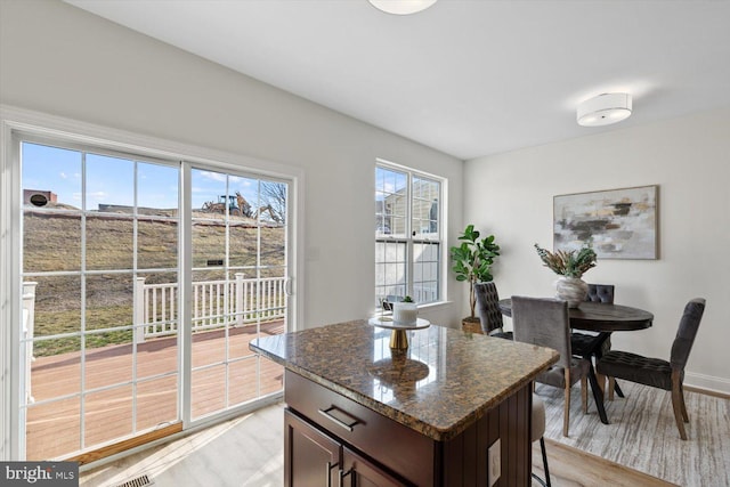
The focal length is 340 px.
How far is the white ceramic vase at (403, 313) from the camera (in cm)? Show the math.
Endpoints: (392, 313), (417, 313)
Actual size ≈ 10.2 cm
Size in the image = 417 − 392 = 25 px
Distance = focal length × actual size / size in the image = 340 × 10.2 / 25 = 138.7 cm
